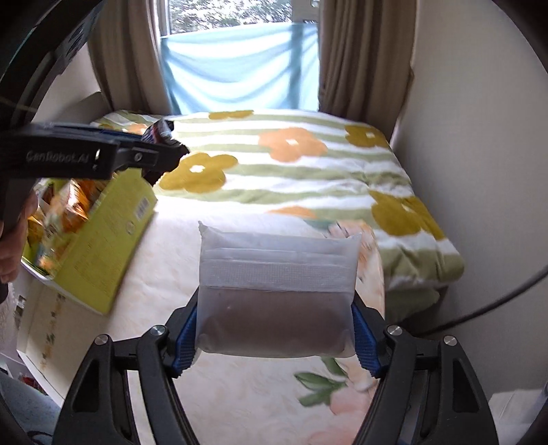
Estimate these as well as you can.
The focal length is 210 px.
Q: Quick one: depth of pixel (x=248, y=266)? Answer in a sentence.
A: I'd say 96 mm.
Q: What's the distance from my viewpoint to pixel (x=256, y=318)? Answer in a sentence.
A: The depth is 90 mm.
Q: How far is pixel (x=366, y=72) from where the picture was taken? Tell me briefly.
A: 836 mm.
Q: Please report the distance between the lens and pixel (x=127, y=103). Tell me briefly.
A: Estimated at 1074 mm.
